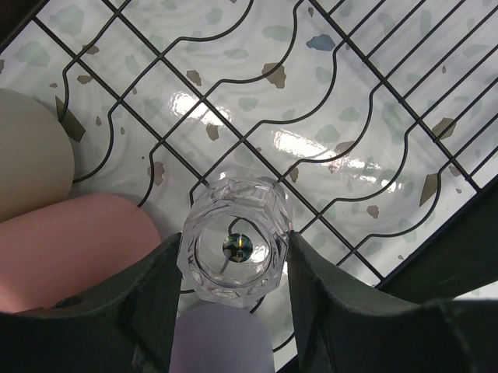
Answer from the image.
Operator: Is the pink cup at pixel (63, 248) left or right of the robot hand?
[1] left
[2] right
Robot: [1]
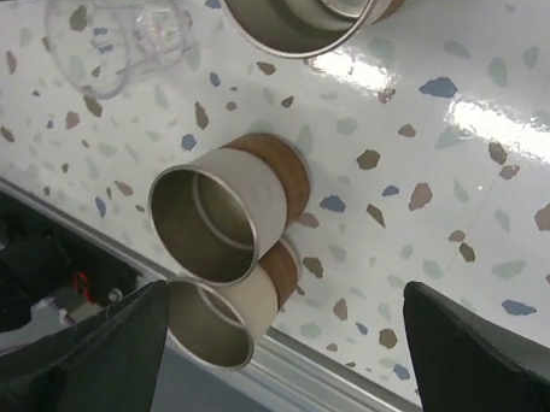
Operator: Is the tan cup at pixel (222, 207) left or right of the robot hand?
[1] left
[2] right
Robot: [1]
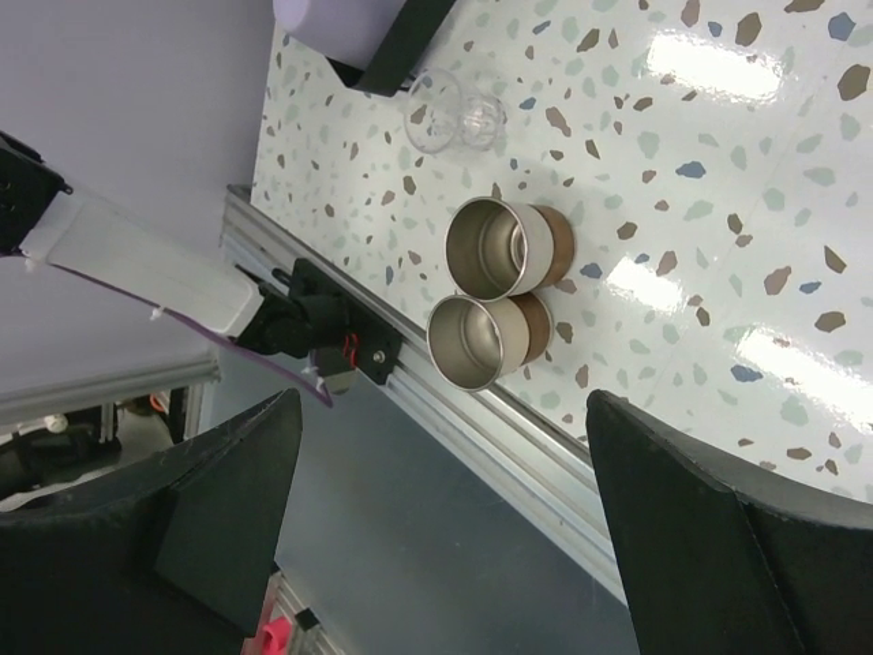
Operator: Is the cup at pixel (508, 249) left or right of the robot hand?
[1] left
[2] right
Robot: [2]
